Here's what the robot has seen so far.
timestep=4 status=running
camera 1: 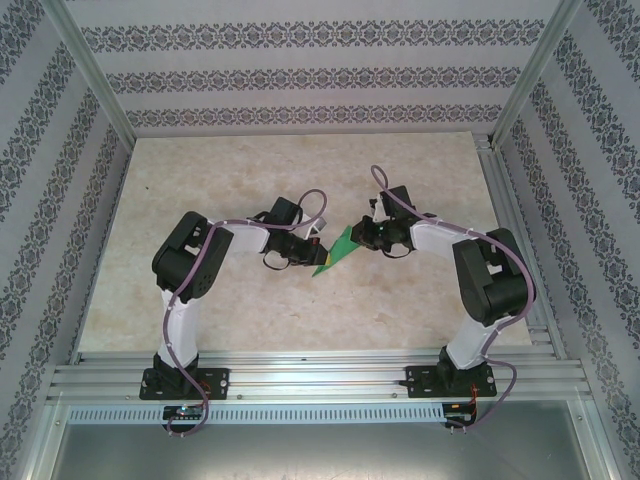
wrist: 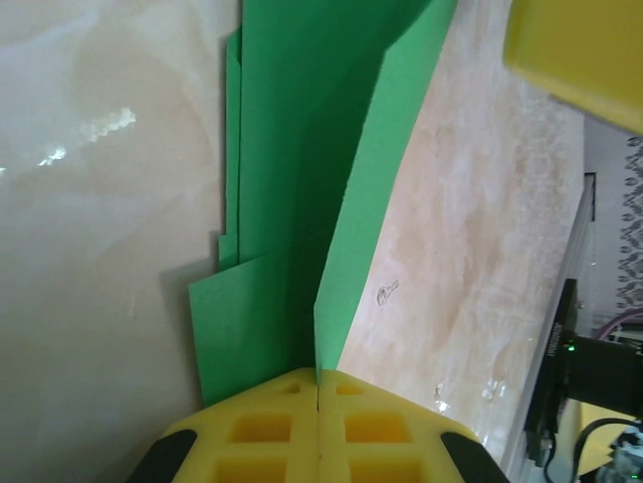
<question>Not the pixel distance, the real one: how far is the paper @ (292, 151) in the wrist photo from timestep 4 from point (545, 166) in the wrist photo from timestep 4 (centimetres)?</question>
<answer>Roughly 28.5 centimetres.</answer>
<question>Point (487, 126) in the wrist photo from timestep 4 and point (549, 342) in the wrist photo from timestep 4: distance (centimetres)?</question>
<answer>26.3 centimetres or so.</answer>
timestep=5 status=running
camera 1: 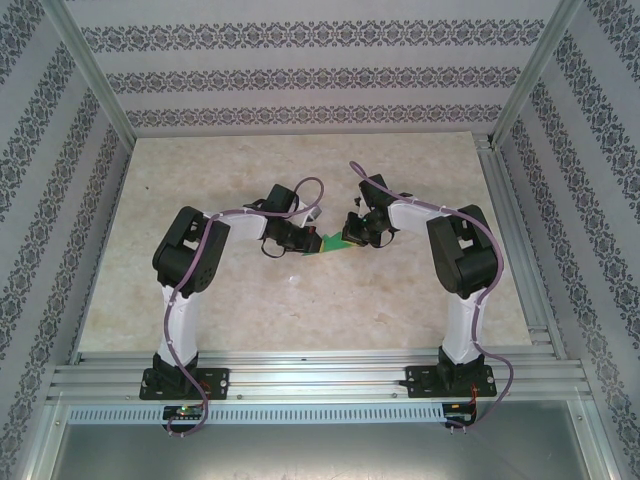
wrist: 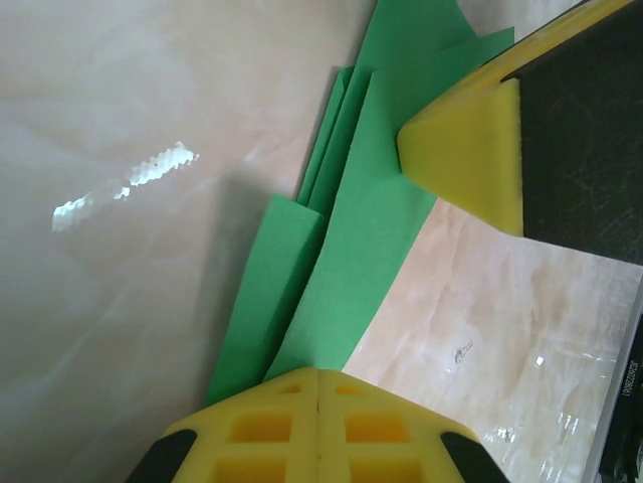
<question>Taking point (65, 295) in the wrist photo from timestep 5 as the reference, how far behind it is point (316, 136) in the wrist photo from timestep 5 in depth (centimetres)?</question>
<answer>Depth difference is 3.3 centimetres.</answer>
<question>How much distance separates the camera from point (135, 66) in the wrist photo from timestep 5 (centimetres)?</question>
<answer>Close to 6.7 centimetres.</answer>
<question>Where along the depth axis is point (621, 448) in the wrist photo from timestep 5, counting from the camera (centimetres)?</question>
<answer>Approximately 33.9 centimetres.</answer>
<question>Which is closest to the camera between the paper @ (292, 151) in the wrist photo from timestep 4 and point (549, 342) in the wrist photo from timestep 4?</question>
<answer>That would be the paper @ (292, 151) in the wrist photo from timestep 4.</answer>
